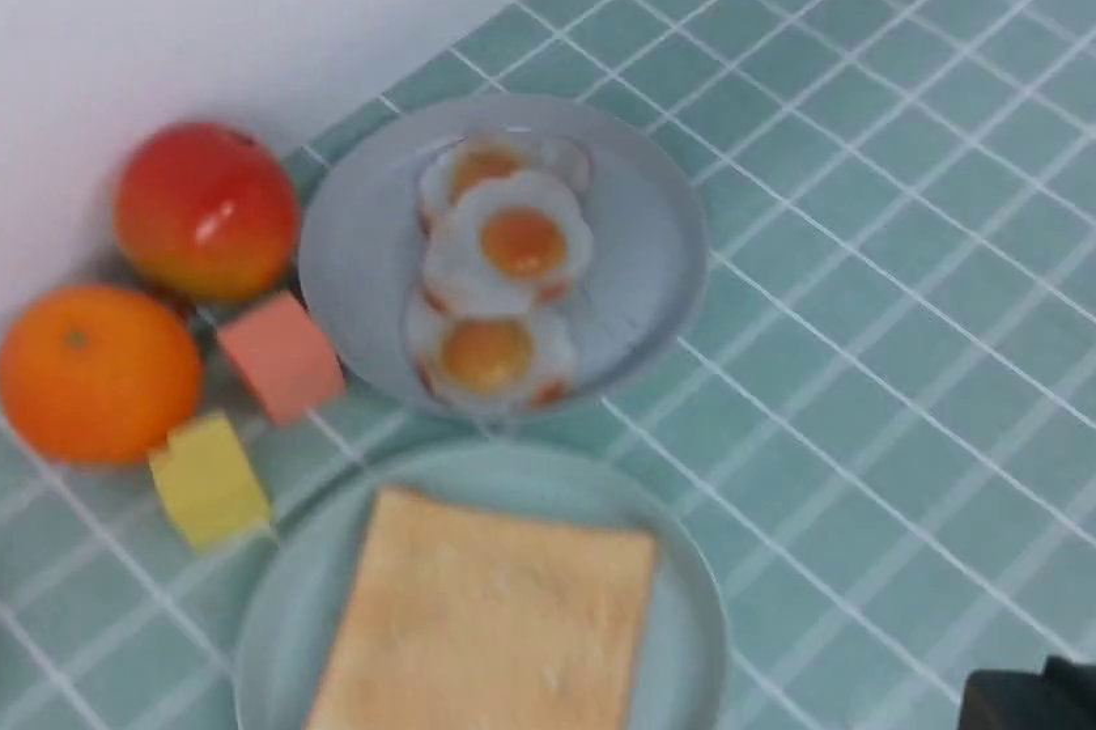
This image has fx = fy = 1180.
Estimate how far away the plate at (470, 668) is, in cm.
45.9
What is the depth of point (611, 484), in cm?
50.4
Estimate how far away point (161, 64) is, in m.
0.500
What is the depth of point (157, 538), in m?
0.493
